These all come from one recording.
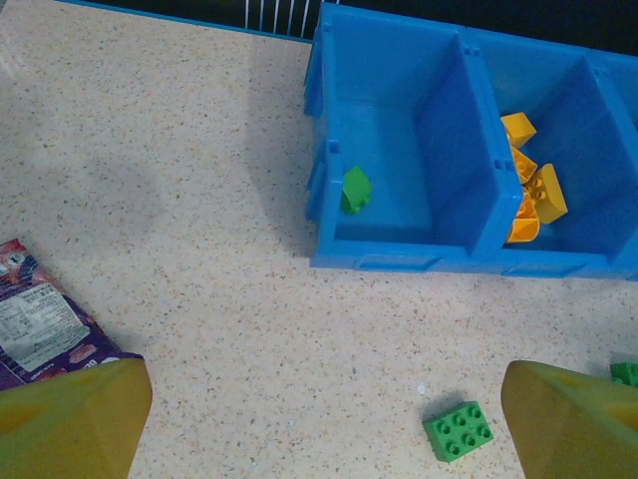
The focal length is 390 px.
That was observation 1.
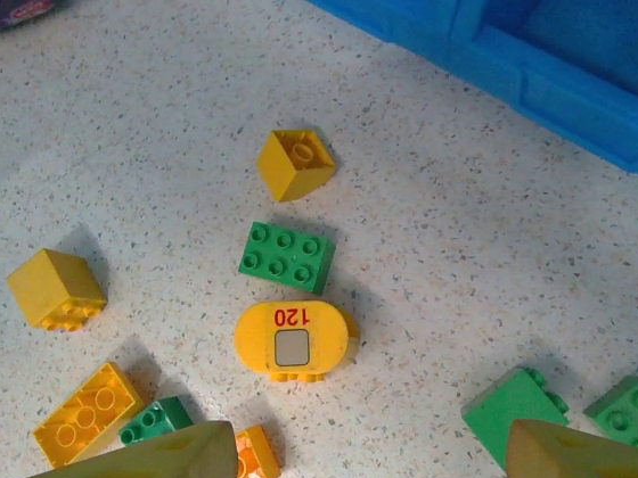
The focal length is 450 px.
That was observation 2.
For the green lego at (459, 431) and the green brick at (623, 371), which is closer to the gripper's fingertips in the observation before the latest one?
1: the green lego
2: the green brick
1
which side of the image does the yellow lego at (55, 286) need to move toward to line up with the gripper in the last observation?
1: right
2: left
1
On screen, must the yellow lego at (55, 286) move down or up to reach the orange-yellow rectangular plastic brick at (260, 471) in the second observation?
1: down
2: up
1
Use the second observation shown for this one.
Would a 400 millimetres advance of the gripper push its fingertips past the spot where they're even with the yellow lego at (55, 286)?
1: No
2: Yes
2
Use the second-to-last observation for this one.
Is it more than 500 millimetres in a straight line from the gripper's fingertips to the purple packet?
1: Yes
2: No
2
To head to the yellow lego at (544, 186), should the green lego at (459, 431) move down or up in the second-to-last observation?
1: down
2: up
2
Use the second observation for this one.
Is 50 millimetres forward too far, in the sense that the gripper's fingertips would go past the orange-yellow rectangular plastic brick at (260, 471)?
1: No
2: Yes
1
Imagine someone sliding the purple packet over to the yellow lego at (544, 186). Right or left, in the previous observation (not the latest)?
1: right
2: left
1
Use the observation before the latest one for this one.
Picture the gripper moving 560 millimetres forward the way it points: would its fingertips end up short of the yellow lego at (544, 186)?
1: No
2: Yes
1
